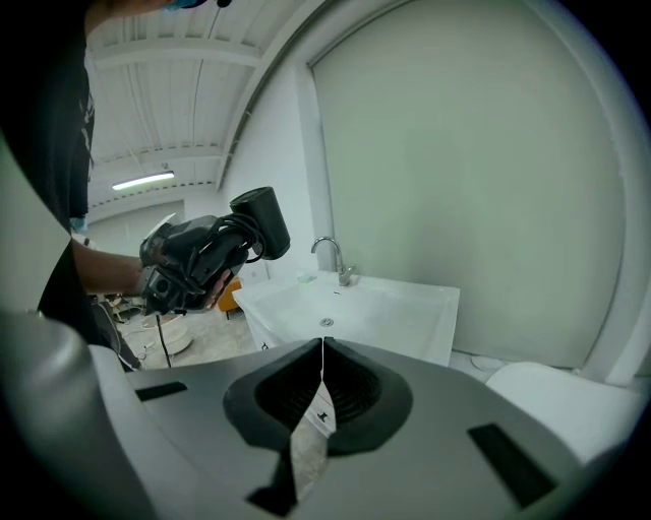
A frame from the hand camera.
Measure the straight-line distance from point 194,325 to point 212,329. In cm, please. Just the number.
42.4
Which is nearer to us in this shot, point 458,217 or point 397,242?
point 458,217
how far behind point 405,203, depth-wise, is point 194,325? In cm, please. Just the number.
113.4
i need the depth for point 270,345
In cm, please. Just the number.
56.5
